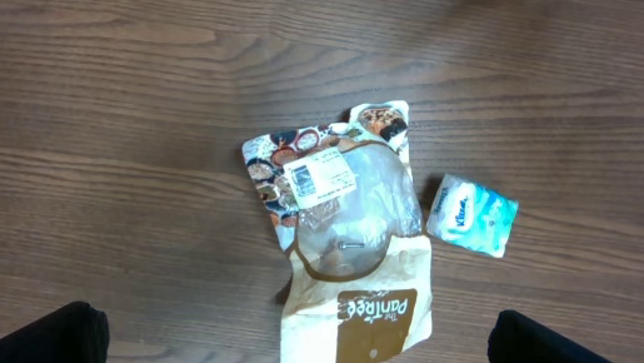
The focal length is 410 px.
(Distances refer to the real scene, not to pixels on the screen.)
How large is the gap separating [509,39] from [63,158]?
41.4 cm

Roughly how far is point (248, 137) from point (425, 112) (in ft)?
0.531

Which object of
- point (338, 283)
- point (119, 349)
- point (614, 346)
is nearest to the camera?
point (338, 283)

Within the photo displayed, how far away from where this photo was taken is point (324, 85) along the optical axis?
0.363 m

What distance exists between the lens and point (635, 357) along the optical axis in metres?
0.411

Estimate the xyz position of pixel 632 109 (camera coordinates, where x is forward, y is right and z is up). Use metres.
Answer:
(0.397, 0.290, 0.067)

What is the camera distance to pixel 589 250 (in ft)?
1.312

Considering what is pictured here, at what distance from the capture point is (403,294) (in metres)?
0.337

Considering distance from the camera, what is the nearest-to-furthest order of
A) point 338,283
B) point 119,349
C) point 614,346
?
point 338,283 < point 119,349 < point 614,346

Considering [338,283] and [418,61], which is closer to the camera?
[338,283]

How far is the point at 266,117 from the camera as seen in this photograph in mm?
359

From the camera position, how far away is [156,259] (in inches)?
13.97

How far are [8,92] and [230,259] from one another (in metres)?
0.243

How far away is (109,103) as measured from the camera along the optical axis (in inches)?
13.51

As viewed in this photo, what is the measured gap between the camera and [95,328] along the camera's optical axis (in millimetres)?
94

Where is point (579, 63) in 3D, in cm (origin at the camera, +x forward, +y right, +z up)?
(38.9, 23.8, 10.9)

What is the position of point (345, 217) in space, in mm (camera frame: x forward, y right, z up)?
(342, 19, -30)

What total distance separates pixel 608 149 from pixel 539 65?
10.4cm

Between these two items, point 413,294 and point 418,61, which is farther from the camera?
point 418,61

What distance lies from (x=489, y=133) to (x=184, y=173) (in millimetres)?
279

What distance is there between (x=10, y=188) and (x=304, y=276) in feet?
0.890

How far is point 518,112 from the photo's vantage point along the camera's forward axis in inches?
15.15

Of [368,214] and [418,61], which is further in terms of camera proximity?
[418,61]
